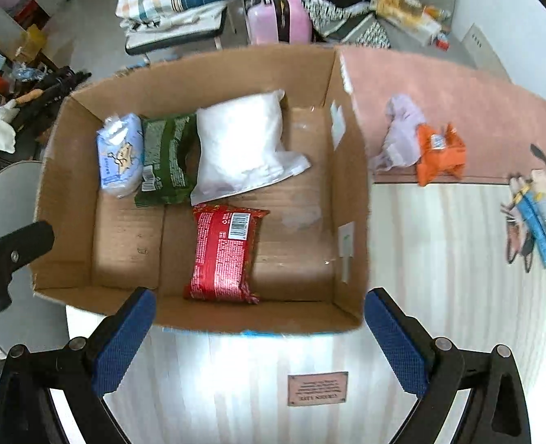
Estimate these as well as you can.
### the depth at the white pillow pack at (243, 145)?
A) 0.24 meters
B) 0.12 meters
A)

### Is the cardboard box at (355, 202) set back farther from the camera than the blue tissue pack at (118, 159)?
A) Yes
B) No
B)

### Which has more distance from the camera: the pink suitcase at (277, 14) or the red packet at (226, 253)?
A) the pink suitcase
B) the red packet
A)

### I'd like the distance from the camera to the orange packet at (438, 151).
A) 0.38 meters
B) 0.25 meters
B)

### Estimate the camera's range to the green packet at (167, 159).
A) 0.78 meters
B) 1.36 meters
C) 0.26 meters
D) 0.45 meters
C)

